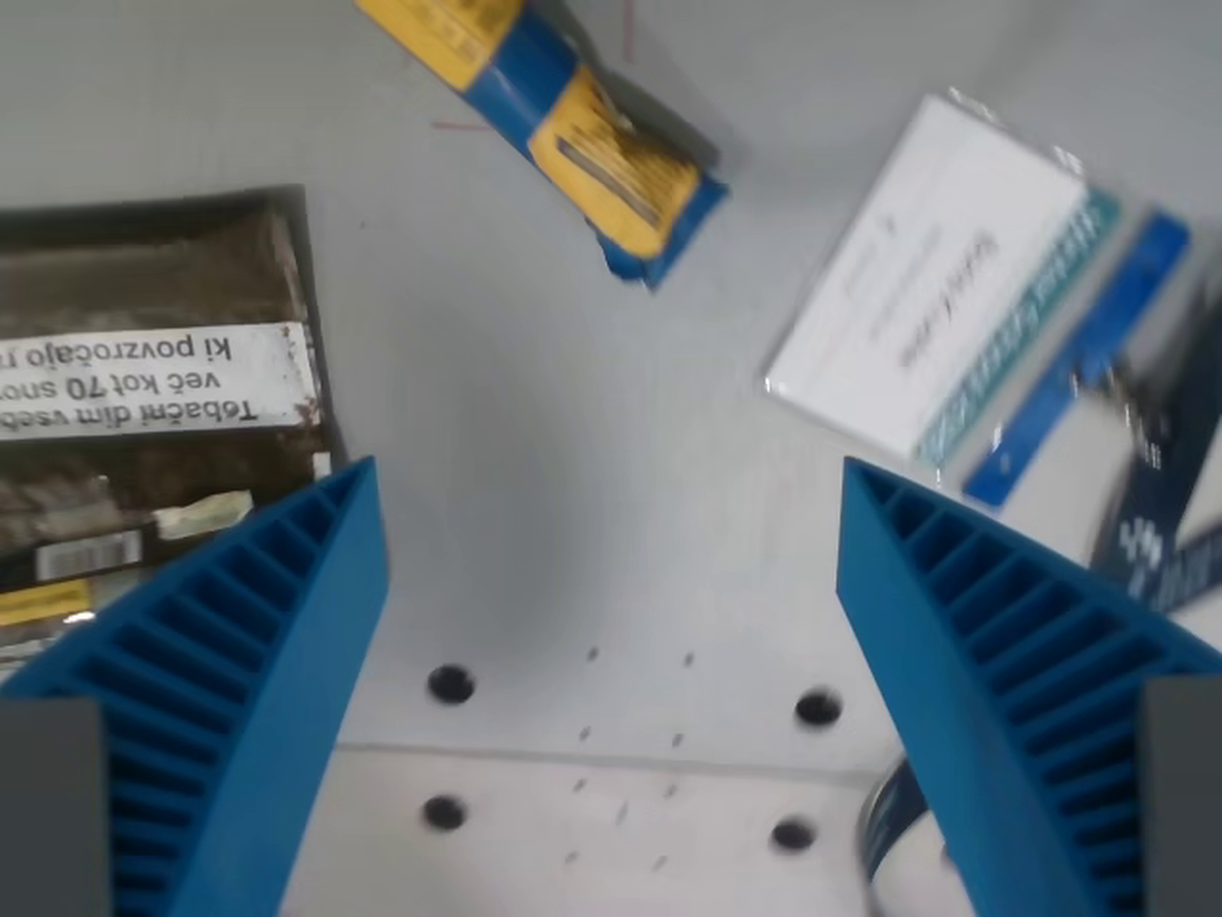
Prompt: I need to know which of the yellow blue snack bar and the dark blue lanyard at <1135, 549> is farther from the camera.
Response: dark blue lanyard

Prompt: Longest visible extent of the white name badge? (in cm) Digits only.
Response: 10.5

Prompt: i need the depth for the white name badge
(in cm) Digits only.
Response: 37.5

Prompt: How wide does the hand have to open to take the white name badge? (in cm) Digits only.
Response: 7.1

